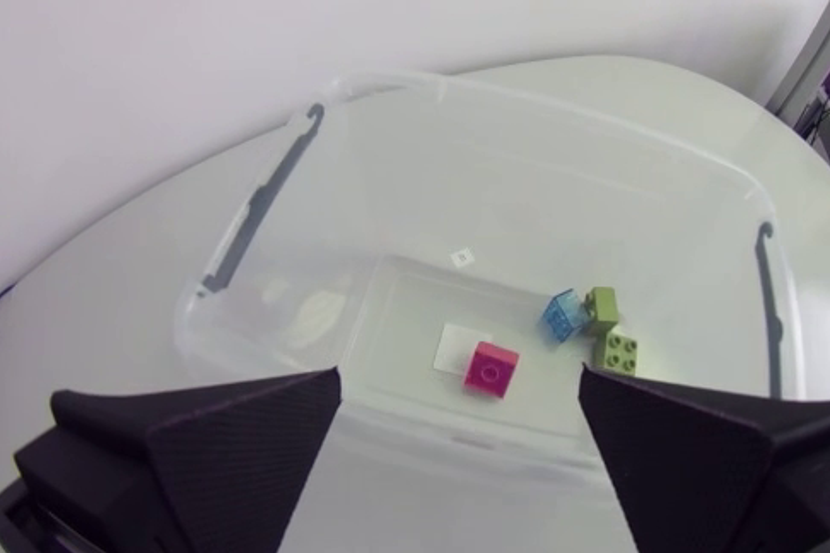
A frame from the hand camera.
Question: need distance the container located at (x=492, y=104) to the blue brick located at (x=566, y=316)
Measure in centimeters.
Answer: 17.0 centimeters

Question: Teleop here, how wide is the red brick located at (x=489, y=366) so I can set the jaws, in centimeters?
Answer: 3.2 centimeters

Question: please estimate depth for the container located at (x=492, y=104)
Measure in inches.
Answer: 7.9 inches

